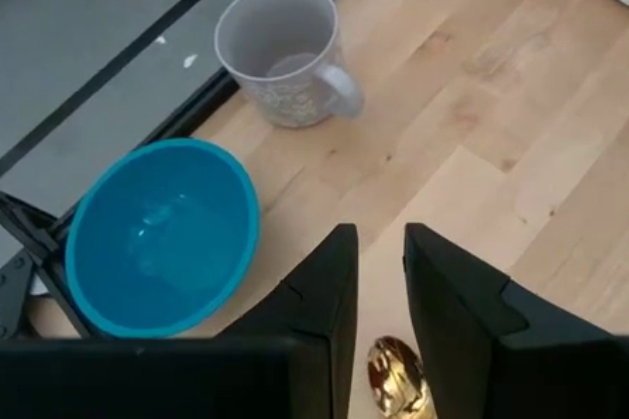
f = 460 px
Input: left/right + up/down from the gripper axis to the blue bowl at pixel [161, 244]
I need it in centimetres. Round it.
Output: left 16, then down 14
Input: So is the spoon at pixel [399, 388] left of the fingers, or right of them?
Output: right
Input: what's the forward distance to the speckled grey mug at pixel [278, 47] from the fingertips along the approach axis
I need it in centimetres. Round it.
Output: 35
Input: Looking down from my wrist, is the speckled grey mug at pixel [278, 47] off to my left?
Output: Yes
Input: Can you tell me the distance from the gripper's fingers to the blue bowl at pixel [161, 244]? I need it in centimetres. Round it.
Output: 33
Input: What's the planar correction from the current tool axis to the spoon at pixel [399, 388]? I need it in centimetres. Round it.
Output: right 3, then down 19
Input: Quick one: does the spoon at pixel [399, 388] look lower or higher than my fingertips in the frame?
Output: Lower
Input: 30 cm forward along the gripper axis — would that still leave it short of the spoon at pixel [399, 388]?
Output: No
